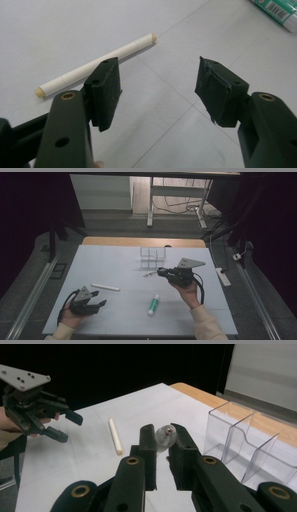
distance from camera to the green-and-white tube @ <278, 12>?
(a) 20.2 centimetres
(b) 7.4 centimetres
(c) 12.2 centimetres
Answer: (a)
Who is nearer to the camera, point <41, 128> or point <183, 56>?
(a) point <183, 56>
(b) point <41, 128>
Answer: (b)
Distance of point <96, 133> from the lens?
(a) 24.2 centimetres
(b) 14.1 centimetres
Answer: (b)
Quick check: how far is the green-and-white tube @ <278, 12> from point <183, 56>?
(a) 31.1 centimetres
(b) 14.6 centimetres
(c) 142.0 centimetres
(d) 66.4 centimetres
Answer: (b)
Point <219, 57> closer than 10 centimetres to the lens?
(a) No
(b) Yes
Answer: (a)
